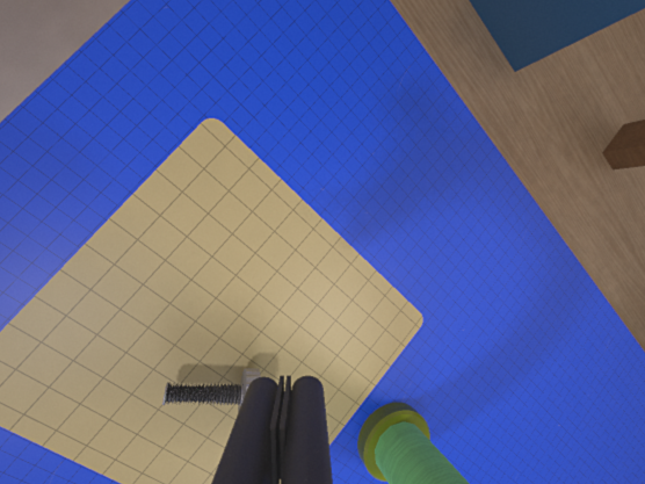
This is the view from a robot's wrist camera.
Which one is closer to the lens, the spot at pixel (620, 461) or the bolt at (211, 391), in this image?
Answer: bolt at (211, 391)
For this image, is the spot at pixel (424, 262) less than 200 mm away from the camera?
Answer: No
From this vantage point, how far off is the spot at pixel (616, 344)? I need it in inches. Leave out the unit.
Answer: 19.8
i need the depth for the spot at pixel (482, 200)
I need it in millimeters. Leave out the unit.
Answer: 400
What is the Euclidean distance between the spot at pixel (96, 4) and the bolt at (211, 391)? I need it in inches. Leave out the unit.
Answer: 28.5
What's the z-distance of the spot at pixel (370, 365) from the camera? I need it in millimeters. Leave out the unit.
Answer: 367
